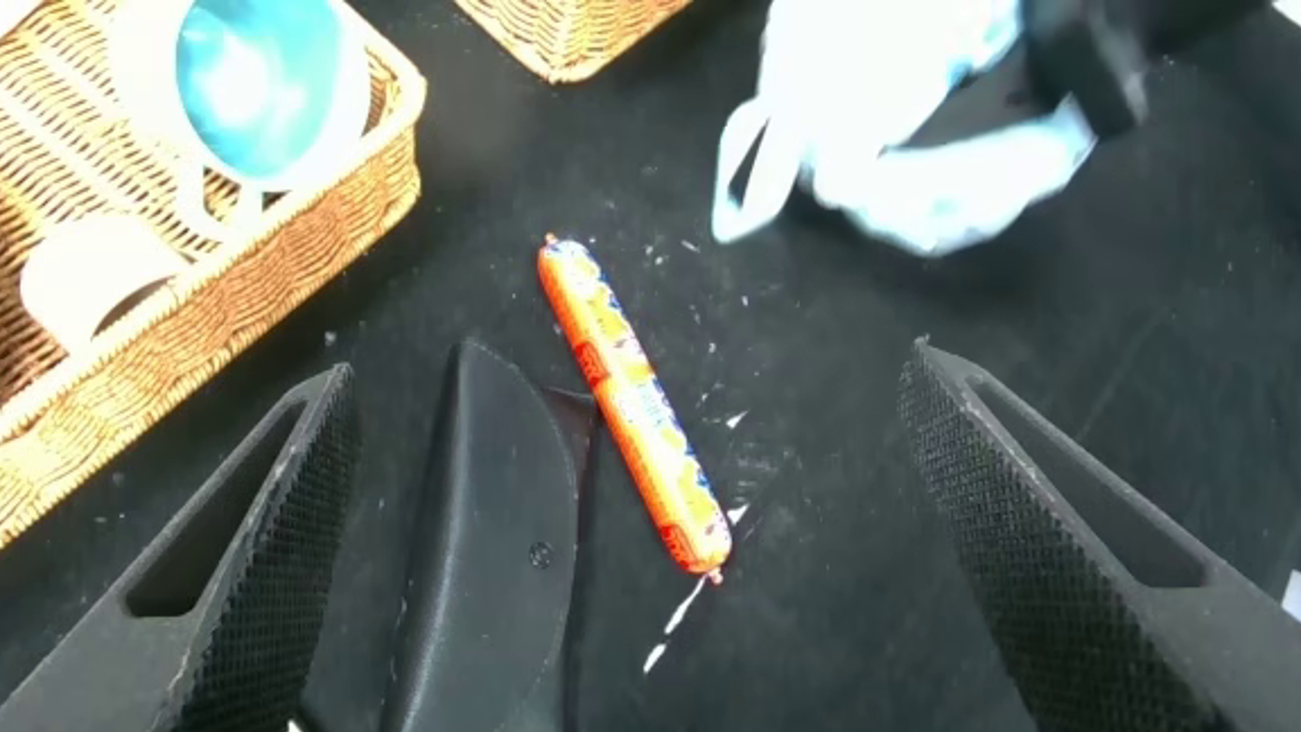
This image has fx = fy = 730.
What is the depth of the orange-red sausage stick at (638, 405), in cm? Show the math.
Actual size ≈ 2.9 cm
Edges: (606, 421), (665, 393)
Size in pixels = √((665 - 606)² + (421 - 393)²) = 65 px
Depth = focal length × actual size / size in pixels = 730 × 2.9 / 65 = 32.6 cm
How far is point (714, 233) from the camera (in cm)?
38.6
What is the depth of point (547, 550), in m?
0.28
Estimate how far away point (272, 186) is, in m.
0.28
